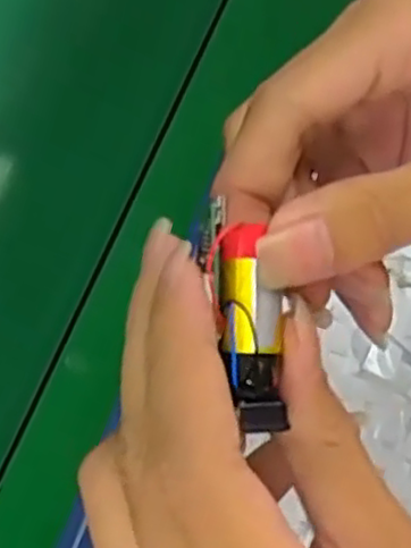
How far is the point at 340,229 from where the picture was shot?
0.166m

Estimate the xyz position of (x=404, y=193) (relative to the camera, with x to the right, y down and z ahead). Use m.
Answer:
(0.046, -0.018, 0.169)

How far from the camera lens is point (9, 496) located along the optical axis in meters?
0.394

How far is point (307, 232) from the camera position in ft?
0.535

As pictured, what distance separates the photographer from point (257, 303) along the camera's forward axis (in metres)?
0.161

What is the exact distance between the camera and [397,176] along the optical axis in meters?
0.171

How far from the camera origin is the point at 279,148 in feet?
0.576

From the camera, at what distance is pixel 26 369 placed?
1.636 ft

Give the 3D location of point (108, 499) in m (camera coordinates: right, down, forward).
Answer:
(-0.020, 0.047, 0.164)

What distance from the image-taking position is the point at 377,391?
1.166ft

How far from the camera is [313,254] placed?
165 mm

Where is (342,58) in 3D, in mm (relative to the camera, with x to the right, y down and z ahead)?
(32, -50, 172)
